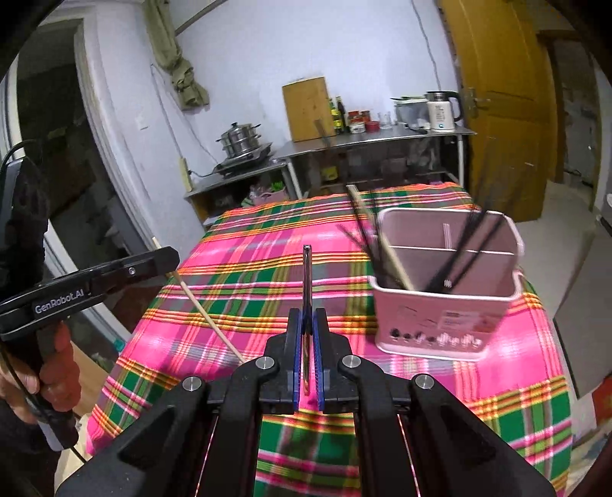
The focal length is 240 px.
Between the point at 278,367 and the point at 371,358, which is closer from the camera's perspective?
the point at 278,367

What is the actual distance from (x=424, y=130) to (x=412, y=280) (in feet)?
4.017

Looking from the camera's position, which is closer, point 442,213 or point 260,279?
point 442,213

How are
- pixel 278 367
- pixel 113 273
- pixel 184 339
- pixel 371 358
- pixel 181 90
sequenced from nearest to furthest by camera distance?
pixel 278 367
pixel 113 273
pixel 371 358
pixel 184 339
pixel 181 90

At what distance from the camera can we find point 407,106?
44.12 inches

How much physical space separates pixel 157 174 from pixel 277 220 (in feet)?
3.475

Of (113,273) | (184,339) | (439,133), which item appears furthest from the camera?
(439,133)

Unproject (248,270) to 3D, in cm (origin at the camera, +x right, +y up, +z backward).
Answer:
(-11.3, -2.7, -46.9)

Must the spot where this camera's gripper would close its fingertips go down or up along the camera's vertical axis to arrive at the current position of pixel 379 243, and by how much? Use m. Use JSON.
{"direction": "up", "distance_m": 0.048}

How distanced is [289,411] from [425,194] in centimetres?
59.9

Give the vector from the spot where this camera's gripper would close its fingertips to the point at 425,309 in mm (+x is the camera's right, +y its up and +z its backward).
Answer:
(109, -12, -61)

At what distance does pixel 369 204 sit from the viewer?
55.7 centimetres

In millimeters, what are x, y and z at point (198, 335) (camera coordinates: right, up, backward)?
(-180, -135, -359)

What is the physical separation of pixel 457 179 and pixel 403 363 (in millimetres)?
1401

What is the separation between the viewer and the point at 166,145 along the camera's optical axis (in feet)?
3.943

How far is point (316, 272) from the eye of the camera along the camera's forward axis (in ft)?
1.325

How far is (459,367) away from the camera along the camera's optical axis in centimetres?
20.4

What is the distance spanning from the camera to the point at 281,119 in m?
1.474

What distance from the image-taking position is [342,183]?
1547 millimetres

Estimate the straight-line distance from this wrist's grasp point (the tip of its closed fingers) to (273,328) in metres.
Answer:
0.221

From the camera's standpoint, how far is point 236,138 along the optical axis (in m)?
1.297

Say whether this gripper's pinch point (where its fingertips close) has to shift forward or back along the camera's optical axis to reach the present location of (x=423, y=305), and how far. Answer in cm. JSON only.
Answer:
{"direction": "forward", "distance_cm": 5.9}

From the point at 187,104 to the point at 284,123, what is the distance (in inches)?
30.23

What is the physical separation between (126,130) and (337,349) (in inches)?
59.43

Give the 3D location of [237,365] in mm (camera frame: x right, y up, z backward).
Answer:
(-93, -152, -296)

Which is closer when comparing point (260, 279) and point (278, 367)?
point (278, 367)

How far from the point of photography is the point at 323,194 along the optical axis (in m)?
1.631
